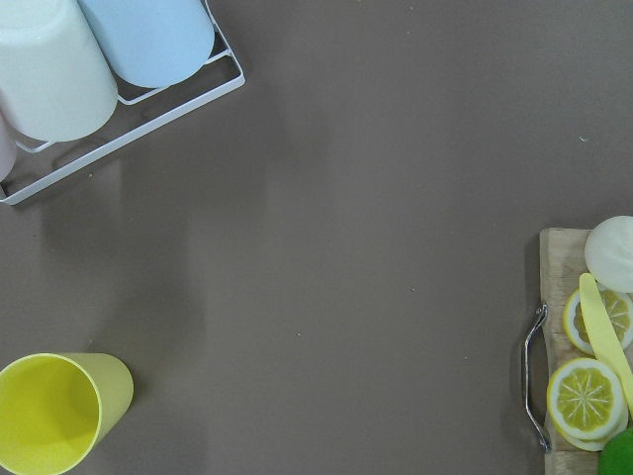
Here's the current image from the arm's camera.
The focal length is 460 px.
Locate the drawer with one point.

I don't see the drawer anywhere in the frame.

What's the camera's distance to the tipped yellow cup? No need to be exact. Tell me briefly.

Looks like 348 mm.

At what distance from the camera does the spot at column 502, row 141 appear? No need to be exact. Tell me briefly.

400 mm or so.

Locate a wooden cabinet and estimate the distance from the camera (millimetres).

I can't answer that: there isn't a wooden cabinet in the photo.

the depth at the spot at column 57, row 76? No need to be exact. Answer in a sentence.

That's 265 mm.

